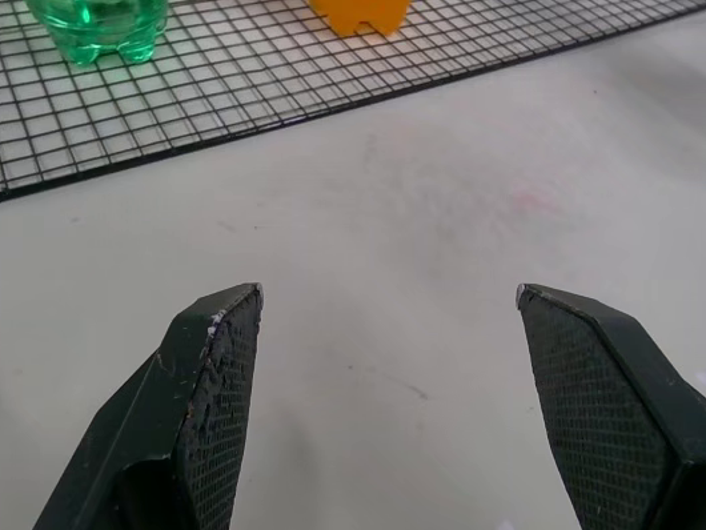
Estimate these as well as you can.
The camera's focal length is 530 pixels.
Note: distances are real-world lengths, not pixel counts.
dist point (590,446) to point (421,312):
109 mm
camera proximity point (629,69) vs point (425,233):
Point (425,233)
camera-nearest of point (416,145) and point (590,446):
Point (590,446)
point (421,312) distance to camera:
184 mm
camera depth of point (127,24):
237 mm
